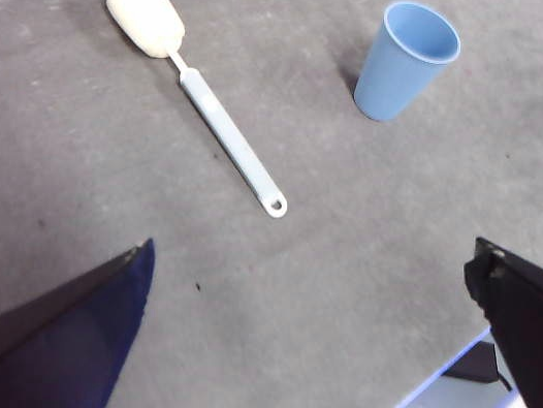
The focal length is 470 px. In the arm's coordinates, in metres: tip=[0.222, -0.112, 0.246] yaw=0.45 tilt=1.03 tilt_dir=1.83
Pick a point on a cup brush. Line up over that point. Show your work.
Cup brush: pixel (198, 88)
Spot straight below the gripper: (209, 405)
Offset right in the image ~ -0.046 m
Offset up in the image ~ 0.260 m
Image right, in the arm's axes = (cos(yaw), sin(yaw)) = (cos(0.45), sin(0.45)) = (0.900, 0.435)
Image up, in the arm's axes = (-sin(yaw), cos(yaw)) = (-0.435, 0.900)
Move = offset right * image right + offset up * image up = -0.046 * (0.900, 0.435) + 0.260 * (-0.435, 0.900) = (-0.154, 0.214) m
Target = tip + move = (0.222, -0.112) + (-0.154, 0.214) = (0.068, 0.102) m
Distance to move = sqrt((-0.154)**2 + 0.214**2) = 0.264 m
Lined up before moving (within 0.02 m)? 0.264 >= 0.02, so no
